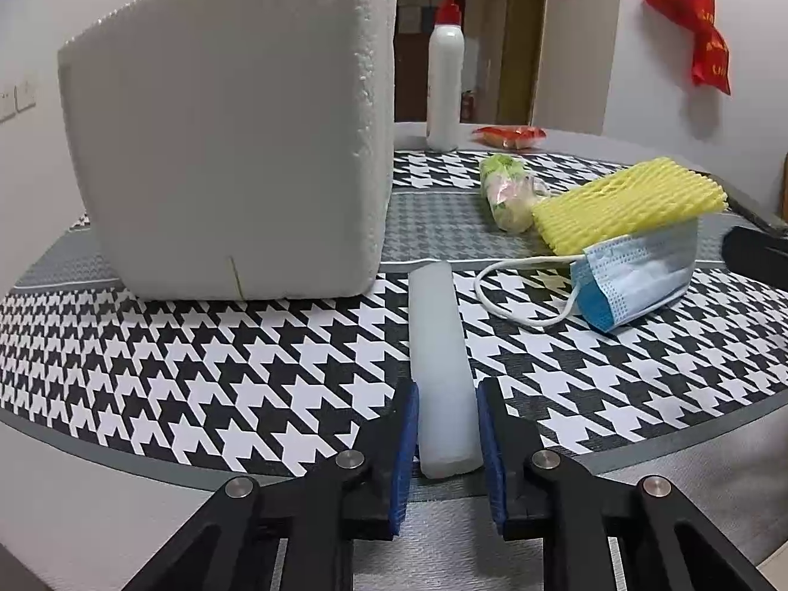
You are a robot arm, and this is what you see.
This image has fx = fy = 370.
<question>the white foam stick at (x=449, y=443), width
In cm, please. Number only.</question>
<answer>2.2</answer>
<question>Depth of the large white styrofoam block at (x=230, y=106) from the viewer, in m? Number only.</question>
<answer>0.112</answer>
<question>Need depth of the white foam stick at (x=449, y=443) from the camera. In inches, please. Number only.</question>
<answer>4.4</answer>
